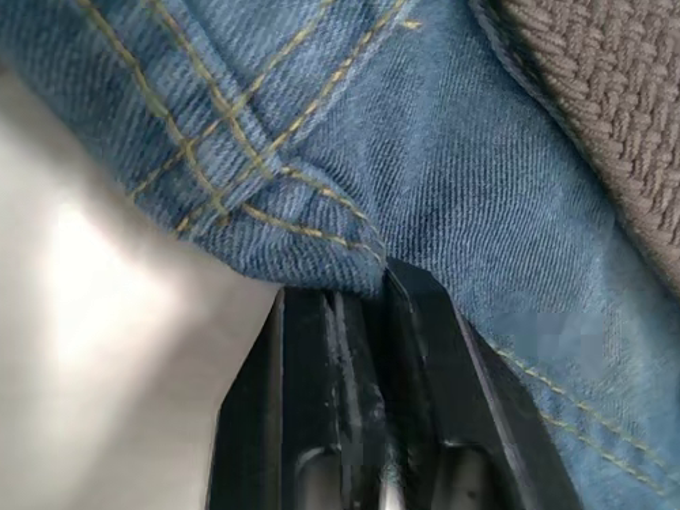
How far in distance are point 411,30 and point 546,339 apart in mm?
69

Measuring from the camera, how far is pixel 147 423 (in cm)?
8.1

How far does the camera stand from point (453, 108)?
10.2 centimetres

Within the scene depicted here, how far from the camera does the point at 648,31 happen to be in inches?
3.98

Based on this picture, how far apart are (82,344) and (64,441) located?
0.014 meters

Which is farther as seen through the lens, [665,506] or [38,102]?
[665,506]

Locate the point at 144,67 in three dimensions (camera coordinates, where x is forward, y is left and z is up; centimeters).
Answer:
(6.3, 2.4, 2.3)

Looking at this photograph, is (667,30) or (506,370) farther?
(667,30)

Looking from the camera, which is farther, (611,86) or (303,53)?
(611,86)

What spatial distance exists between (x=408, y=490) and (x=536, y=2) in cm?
8.5

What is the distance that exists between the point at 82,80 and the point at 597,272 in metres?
0.107

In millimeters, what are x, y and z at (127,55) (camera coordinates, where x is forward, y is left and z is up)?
(62, 26, 24)

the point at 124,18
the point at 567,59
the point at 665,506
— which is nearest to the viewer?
the point at 124,18

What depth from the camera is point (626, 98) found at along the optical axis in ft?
0.344

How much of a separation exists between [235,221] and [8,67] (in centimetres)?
3.5

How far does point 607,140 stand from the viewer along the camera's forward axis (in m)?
0.108

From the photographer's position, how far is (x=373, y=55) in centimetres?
8.0

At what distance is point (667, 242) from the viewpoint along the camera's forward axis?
0.118 meters

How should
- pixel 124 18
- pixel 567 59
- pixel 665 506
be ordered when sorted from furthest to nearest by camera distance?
1. pixel 665 506
2. pixel 567 59
3. pixel 124 18

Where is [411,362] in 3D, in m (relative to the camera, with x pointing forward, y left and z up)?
(0.067, -0.009, -0.013)

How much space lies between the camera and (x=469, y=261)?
0.343ft

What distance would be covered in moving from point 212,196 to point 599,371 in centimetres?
10.0

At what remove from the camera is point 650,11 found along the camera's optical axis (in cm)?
10.0
